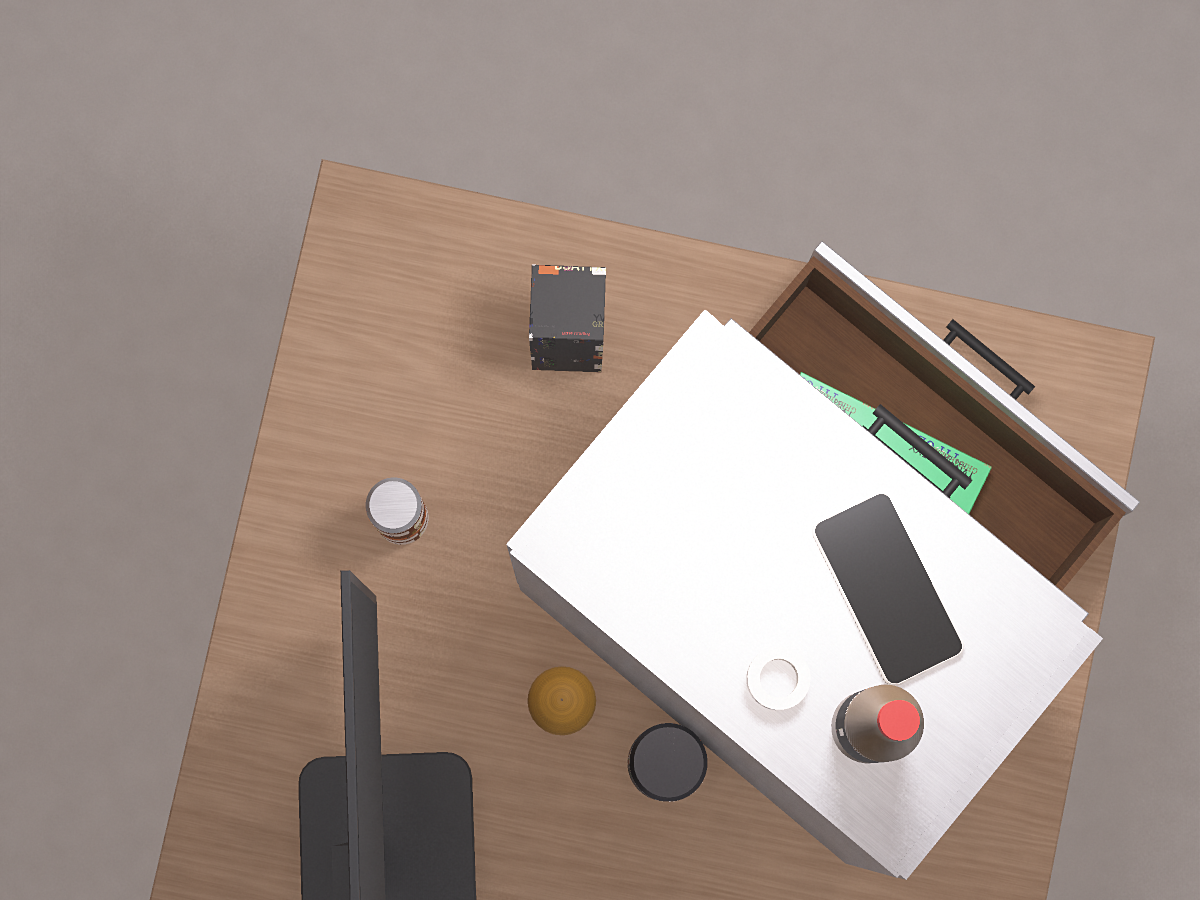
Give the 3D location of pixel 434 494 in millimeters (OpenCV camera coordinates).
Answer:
(-165, 44, 2771)

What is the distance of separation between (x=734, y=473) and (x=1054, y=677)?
0.315m

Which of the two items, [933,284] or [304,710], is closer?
[304,710]

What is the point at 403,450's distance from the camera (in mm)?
2776

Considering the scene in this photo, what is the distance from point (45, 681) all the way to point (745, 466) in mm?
1612

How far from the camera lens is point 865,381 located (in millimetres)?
2772

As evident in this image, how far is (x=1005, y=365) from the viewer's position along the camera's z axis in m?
2.707

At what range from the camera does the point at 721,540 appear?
232.5cm

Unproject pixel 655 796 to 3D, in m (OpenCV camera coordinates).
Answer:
(0.052, 0.327, 2.629)

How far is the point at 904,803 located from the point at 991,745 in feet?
0.285

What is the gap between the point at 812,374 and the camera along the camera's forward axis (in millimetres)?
2772

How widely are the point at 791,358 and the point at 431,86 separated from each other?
1154mm

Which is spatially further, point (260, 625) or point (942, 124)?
point (942, 124)

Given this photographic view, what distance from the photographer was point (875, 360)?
277.4cm

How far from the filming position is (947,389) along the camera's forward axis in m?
2.719

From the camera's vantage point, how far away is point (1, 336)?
3.725 m

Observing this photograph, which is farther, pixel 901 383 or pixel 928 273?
pixel 928 273

